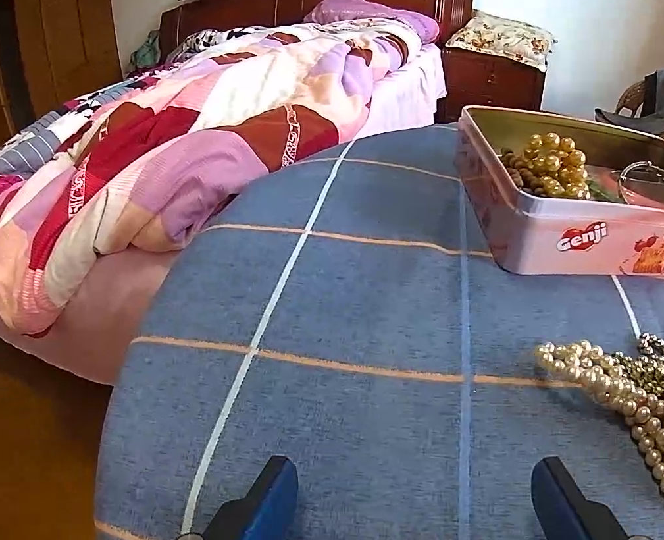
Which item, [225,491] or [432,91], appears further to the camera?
[432,91]

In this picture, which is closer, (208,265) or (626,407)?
(626,407)

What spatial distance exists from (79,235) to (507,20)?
2.15 meters

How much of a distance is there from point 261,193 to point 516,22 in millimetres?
2167

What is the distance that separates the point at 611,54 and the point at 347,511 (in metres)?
2.60

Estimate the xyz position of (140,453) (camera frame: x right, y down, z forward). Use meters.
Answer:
(-0.076, 0.064, 0.131)

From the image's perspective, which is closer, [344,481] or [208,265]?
[344,481]

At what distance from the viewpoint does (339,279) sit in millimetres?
201

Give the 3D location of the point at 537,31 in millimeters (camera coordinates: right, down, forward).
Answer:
(966, -1335, 1682)

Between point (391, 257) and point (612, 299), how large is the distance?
0.12 m

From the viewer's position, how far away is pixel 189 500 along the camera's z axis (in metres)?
0.12

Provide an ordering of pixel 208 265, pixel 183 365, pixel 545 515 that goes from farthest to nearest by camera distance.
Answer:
pixel 208 265, pixel 183 365, pixel 545 515

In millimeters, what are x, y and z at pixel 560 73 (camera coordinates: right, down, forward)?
(1226, -1237, 1907)

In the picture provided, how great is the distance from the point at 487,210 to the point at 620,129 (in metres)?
0.18

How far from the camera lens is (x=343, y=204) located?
0.829 ft

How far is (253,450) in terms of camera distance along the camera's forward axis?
0.426ft

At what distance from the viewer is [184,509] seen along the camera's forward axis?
0.11 meters

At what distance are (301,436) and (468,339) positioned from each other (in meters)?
0.08

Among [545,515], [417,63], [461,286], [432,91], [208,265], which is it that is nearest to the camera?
[545,515]

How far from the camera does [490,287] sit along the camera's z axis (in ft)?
0.63

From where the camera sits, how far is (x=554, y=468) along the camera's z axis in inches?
3.33

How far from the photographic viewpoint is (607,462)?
11.0 centimetres

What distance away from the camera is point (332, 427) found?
5.37 inches
